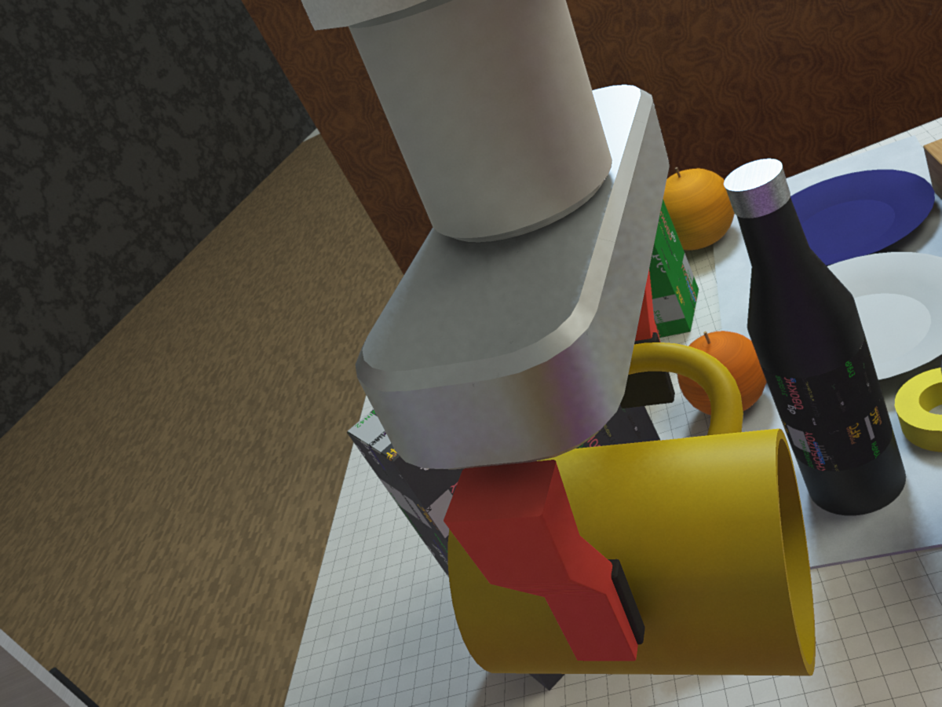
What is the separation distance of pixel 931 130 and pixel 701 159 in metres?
0.312

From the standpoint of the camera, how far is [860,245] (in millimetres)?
769

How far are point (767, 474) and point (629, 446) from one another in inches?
1.84

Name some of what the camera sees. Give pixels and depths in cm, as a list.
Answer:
- bottle (813, 353): 49.1 cm
- plate (861, 211): 80.9 cm

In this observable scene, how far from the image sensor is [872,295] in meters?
0.709

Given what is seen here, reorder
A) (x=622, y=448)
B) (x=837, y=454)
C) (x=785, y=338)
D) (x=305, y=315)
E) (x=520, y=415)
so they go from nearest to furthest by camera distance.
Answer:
1. (x=520, y=415)
2. (x=622, y=448)
3. (x=785, y=338)
4. (x=837, y=454)
5. (x=305, y=315)

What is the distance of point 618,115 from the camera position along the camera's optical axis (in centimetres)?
25.7

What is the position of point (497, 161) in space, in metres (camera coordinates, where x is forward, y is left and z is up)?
(0.200, -0.006, 0.043)

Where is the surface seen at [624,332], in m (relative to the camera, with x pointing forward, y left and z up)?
(0.196, -0.034, 0.005)

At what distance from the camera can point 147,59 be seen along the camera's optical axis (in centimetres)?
446.8

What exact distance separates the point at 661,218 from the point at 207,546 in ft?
5.798

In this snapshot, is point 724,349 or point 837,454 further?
point 724,349

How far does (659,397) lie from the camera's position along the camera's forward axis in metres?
0.319

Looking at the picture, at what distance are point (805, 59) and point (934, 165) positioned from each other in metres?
0.368

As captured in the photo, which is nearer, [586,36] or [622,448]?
[622,448]

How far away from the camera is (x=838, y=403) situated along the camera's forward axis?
1.666 ft

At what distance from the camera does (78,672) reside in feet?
6.713

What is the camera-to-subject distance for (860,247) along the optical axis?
0.765m
